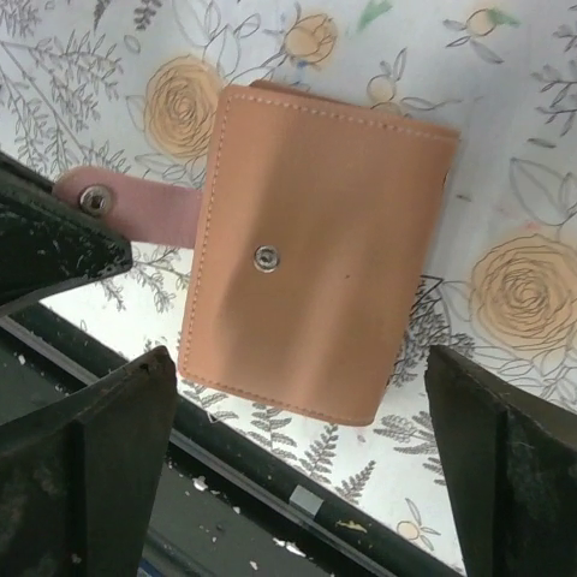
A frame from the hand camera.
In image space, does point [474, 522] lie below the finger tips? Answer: Yes
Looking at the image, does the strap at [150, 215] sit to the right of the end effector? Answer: No
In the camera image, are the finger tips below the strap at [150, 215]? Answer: Yes
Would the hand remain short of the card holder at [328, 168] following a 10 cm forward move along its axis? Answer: No
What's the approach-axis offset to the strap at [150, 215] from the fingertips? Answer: 0.05 m
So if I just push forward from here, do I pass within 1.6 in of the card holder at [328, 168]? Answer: Yes
